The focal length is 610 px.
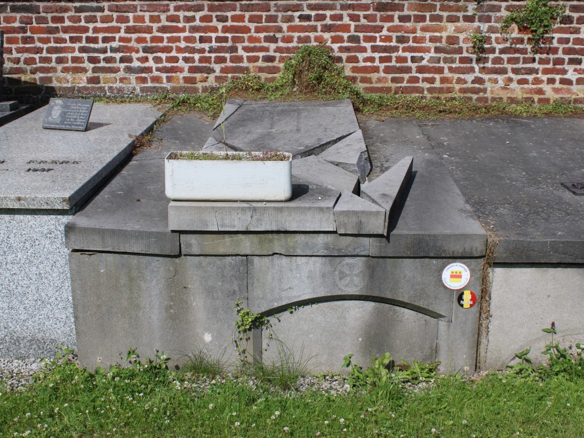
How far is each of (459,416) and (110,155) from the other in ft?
9.49

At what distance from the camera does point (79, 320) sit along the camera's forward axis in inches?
139

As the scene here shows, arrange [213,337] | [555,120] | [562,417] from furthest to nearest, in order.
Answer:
1. [555,120]
2. [213,337]
3. [562,417]

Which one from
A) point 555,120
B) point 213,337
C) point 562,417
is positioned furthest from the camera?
point 555,120

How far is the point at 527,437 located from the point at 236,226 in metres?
1.75

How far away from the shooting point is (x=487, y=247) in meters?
3.32

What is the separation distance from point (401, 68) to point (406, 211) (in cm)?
318

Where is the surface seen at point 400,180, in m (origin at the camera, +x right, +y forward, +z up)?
(0.67, 3.82, 0.24)

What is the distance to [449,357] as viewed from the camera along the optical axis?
3518mm

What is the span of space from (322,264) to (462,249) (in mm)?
760

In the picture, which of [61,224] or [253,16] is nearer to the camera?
[61,224]

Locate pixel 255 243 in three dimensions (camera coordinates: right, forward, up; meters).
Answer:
(-0.20, 3.35, -0.13)

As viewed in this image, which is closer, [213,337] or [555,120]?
[213,337]

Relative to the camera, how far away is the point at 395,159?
4.65 meters

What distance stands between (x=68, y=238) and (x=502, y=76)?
4.79m

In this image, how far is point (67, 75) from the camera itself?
646 centimetres

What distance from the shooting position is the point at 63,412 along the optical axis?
10.1 ft

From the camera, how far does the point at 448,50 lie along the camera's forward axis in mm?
6300

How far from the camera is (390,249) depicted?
332 cm

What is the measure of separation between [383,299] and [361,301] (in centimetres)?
13

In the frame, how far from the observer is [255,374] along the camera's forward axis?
3.50 metres

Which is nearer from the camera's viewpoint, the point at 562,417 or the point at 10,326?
the point at 562,417

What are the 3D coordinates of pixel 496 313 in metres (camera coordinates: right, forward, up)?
(1.15, 3.45, -0.53)
